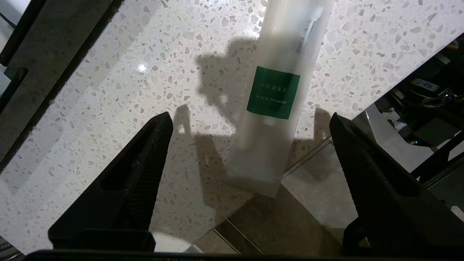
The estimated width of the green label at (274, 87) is 27 mm.
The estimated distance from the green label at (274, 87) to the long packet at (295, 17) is 43 mm.
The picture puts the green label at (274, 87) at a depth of 145 mm.
